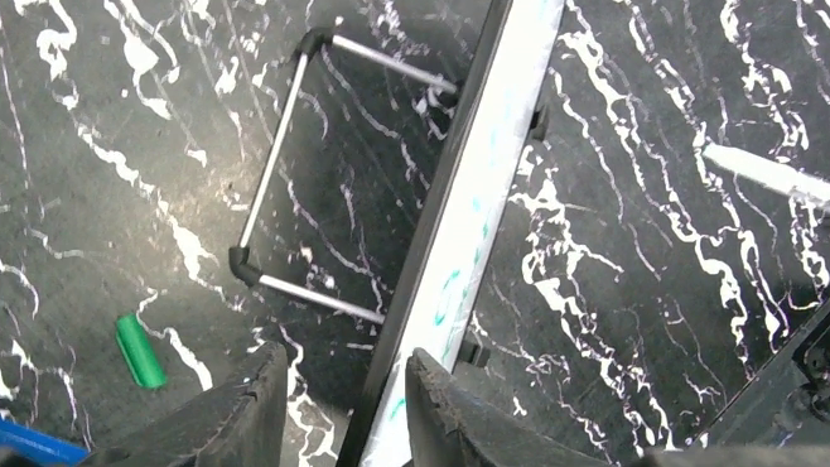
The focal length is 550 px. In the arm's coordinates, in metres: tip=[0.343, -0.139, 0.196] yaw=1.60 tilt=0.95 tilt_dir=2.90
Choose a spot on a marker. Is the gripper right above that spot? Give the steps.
Marker: pixel (776, 177)
Where the gripper would land: (239, 326)
Offset right in the picture ≈ 0.196 m
Offset up in the picture ≈ 0.067 m
Picture right, in the arm's axes = (cos(yaw), sin(yaw)) = (cos(1.60), sin(1.60)) = (-0.029, 1.000)
Picture up, in the arm's axes = (-sin(yaw), cos(yaw)) = (-1.000, -0.029)
Move = offset right × picture right + offset up × picture up = 0.196 × (-0.029, 1.000) + 0.067 × (-1.000, -0.029) = (-0.073, 0.194) m
Target = tip + move = (0.343, -0.139) + (-0.073, 0.194) = (0.270, 0.055) m
Length of the move = √((-0.073)² + 0.194²) = 0.207 m
Lined up (within 0.02 m)? 0.207 ≥ 0.02, so no
